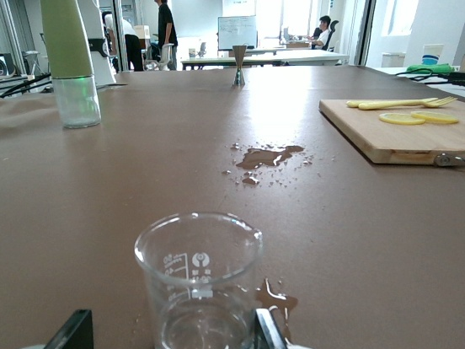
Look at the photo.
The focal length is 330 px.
Q: For someone standing across from the camera and looking straight back at it, is the spill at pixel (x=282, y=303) to the right or left of the cup?
A: Left.
Q: If a reach ended at the spill instead of the cup, which way must the arm go to fix it, left or right?
A: Left.
Q: Were the photo reflected across its horizontal midline, where would the wooden cutting board at pixel (x=387, y=143) end up, left or right?
A: Right.
Q: Pushing it toward the image centre, which direction does the wooden cutting board at pixel (x=387, y=143) go: right or left?
A: Left.
